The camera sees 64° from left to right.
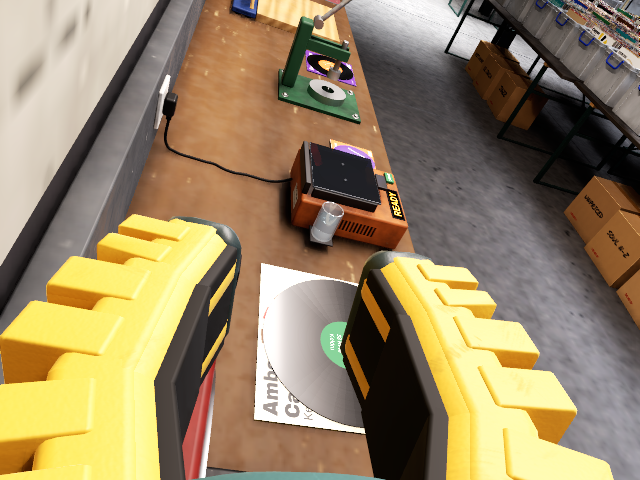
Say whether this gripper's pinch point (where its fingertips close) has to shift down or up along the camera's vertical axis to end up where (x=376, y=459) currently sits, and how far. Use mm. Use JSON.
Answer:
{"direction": "down", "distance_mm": 26}

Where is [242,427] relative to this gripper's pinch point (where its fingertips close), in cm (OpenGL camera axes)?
(-10.1, -24.1, -58.2)

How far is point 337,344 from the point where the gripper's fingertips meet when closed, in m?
0.76

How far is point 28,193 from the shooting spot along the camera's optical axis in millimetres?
506

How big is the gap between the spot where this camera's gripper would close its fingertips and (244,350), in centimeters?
70.3

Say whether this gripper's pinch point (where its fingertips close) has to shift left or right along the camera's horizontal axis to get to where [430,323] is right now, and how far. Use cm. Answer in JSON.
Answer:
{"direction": "right", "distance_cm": 2.7}

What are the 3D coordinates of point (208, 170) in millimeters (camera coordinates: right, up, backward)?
(-243, 152, -1106)

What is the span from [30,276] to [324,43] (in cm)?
114.4

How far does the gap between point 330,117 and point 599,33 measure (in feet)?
10.64

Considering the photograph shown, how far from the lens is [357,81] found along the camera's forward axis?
5.901 ft

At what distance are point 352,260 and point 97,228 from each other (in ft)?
1.79

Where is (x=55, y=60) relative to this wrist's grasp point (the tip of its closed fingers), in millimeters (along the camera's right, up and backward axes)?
(-251, 193, -377)

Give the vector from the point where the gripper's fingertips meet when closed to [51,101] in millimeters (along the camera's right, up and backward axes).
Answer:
(-264, 157, -394)

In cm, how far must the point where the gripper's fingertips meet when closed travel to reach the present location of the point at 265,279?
80.8

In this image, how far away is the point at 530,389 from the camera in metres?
0.09

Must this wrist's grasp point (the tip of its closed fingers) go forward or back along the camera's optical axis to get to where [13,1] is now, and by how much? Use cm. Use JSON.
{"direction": "forward", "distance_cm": 25.2}

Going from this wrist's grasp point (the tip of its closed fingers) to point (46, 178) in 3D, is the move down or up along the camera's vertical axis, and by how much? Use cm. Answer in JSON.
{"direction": "up", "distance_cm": 8.5}

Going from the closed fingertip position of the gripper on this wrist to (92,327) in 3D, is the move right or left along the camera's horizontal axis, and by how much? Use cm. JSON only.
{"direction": "left", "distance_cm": 2.8}

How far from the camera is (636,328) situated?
113.47 inches

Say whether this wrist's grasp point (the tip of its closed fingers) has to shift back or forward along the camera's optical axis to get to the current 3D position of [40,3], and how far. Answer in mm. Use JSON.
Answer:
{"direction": "forward", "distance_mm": 304}
